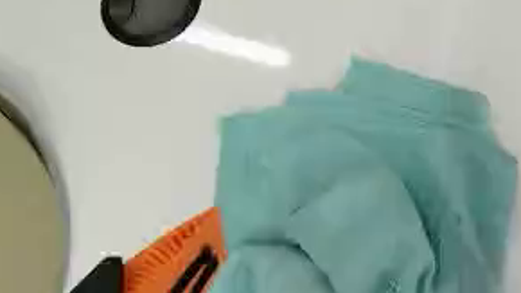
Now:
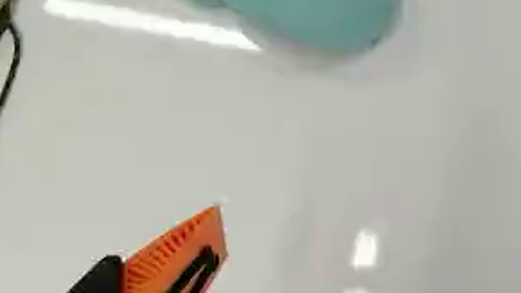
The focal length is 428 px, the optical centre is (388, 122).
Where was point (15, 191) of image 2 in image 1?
out of view
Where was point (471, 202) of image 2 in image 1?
out of view
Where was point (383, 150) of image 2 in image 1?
out of view
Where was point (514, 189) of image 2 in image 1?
out of view
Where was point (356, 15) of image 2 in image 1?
out of view
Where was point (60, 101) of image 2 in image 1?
out of view
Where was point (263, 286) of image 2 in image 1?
out of view
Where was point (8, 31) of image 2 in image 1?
out of view
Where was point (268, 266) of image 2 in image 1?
out of view
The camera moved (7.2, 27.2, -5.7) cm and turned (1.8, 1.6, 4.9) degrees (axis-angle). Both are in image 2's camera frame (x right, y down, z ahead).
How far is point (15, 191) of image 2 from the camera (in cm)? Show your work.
In image 1: out of view, so can't triangulate
Depth by eye ≈ 30.7 cm
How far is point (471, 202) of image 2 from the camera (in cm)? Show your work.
In image 1: out of view, so can't triangulate
Depth by eye ≈ 29.7 cm
